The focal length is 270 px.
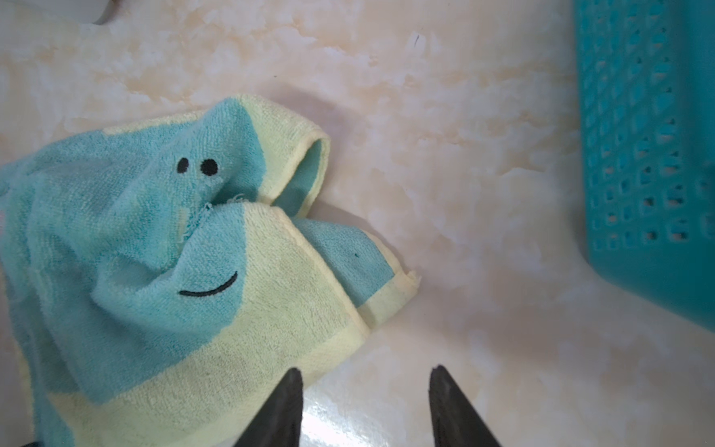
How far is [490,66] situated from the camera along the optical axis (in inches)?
6.90

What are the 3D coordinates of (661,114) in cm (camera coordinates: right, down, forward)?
(10.8, -3.6, 9.4)

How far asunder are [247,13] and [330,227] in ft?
0.547

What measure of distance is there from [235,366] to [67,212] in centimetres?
11.7

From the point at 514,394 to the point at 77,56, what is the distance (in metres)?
0.377

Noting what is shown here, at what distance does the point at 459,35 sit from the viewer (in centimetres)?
18.1

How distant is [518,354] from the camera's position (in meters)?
0.152

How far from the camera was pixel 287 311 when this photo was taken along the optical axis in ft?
0.513

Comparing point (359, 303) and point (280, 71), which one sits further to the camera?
point (280, 71)

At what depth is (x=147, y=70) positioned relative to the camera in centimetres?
20.8

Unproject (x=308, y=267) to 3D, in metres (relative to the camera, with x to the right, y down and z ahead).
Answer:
(-0.027, 0.023, 0.150)

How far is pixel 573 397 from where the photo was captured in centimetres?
14.5

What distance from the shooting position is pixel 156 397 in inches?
5.88

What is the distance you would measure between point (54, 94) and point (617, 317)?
41.0 centimetres

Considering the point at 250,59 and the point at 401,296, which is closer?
the point at 401,296

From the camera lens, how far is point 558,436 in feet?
0.473

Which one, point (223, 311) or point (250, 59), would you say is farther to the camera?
point (250, 59)

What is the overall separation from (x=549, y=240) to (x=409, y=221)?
3.23 inches

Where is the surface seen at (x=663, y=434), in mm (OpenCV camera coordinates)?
(163, 105, 138)

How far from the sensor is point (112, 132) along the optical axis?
17.7 cm

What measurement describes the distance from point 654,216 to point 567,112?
0.309ft
